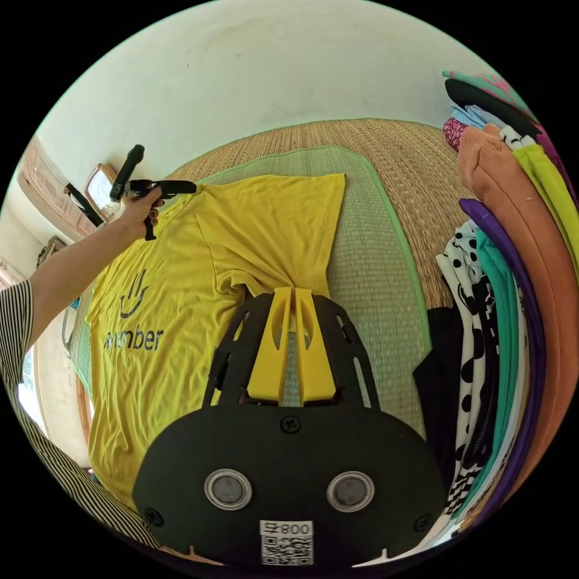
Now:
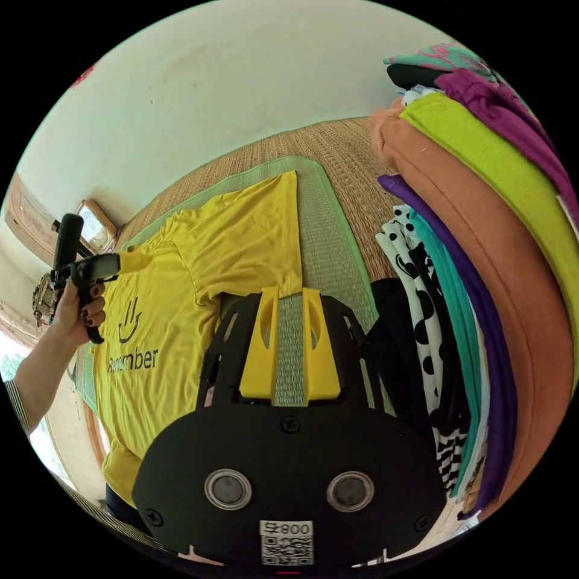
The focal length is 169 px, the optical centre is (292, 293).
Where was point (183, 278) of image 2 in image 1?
[202, 258]
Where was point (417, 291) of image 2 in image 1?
[473, 329]
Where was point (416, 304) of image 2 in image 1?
[470, 342]
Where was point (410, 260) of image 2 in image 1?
[472, 294]
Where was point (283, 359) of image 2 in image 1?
hidden
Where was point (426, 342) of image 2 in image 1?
[470, 381]
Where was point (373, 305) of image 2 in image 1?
[427, 334]
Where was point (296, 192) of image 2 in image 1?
[346, 186]
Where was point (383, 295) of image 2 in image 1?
[441, 326]
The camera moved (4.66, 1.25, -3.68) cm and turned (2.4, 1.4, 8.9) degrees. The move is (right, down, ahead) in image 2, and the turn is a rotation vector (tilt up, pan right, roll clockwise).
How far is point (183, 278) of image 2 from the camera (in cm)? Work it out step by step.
In image 1: (202, 258)
Lens distortion: too large to triangulate
Depth by eye ≈ 27.4 cm
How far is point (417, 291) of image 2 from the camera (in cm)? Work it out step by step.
In image 1: (473, 329)
Lens distortion: too large to triangulate
Depth by eye ≈ 13.8 cm
